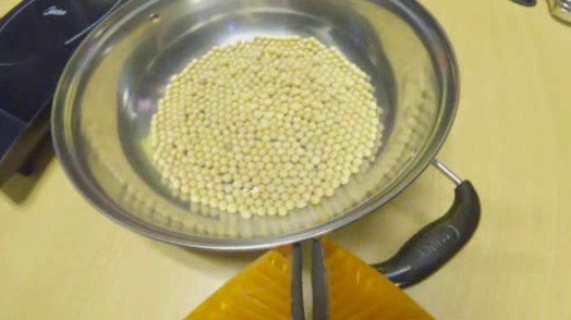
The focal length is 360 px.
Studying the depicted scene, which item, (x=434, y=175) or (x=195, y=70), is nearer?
(x=434, y=175)

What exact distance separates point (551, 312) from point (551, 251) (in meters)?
0.051

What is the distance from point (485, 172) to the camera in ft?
0.747

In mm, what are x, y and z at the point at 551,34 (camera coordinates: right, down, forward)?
(328, -161, 311)

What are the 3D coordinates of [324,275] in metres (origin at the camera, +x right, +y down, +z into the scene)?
(0.013, 0.049, 0.122)

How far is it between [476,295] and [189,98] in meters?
0.253

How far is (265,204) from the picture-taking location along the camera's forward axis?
20.8 centimetres

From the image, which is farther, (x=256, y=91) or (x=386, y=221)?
(x=256, y=91)

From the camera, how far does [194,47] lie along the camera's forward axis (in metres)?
0.271

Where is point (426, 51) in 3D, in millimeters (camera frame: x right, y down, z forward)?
(89, -75, 198)

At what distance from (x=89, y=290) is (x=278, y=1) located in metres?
0.290

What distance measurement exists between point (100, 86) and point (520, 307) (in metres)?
0.335

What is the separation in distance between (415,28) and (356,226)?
152 mm

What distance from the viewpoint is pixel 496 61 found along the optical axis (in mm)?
294

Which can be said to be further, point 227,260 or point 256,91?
point 256,91

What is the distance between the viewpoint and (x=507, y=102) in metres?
0.264

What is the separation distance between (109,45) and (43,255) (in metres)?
0.192

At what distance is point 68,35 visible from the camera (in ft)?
0.945

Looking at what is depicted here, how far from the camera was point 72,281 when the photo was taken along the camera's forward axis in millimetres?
200

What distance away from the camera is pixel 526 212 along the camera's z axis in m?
0.204

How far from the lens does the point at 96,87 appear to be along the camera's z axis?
0.224 metres
